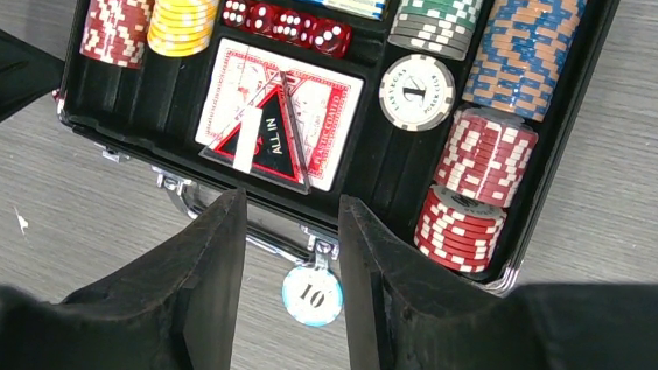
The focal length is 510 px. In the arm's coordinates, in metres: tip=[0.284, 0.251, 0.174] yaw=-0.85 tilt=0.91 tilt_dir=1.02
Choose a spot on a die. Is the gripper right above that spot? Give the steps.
Die: at (331, 32)
Spot straight below the gripper: (384, 170)
Gap right in the image ~ -0.026 m
Gap up in the image ~ 0.076 m
Image right, in the arm's axes = (cos(yaw), sin(yaw)) = (cos(-0.85), sin(-0.85)) = (0.660, -0.751)
Image up, in the arm's axes = (-sin(yaw), cos(yaw)) = (0.751, 0.660)
Move = gap right * image right + gap up * image up = -0.026 * (0.660, -0.751) + 0.076 * (0.751, 0.660) = (0.040, 0.070) m
New position = tip + move = (0.284, 0.251) + (0.040, 0.070) = (0.324, 0.321) m
Distance to move = sqrt(0.040**2 + 0.070**2) = 0.081 m
Lined up (within 0.02 m)? 0.081 >= 0.02, so no
